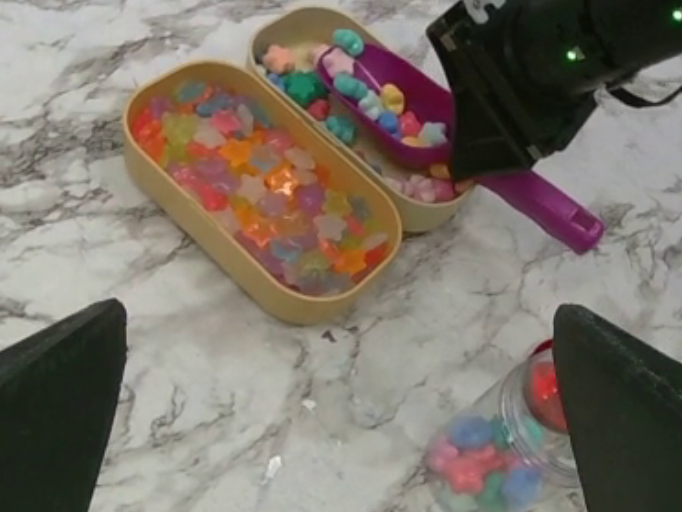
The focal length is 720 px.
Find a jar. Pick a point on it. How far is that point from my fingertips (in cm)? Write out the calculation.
Where the fingertips would meet: pixel (338, 320), depth ≈ 14.9 cm
Jar: pixel (501, 457), depth ≈ 38.4 cm
Forward = object depth - fingertip depth = 38.4 - 14.9 = 23.5 cm
Right of the fingertips ≈ 7.7 cm
Down from the fingertips ≈ 10.3 cm
Distance = √(forward² + right² + down²) = √(23.5² + 7.7² + 10.3²) = 26.8 cm
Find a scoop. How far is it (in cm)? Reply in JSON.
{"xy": [525, 191], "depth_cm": 45.9}
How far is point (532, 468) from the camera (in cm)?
38.0
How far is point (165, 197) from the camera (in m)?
0.440
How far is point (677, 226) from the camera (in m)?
0.594
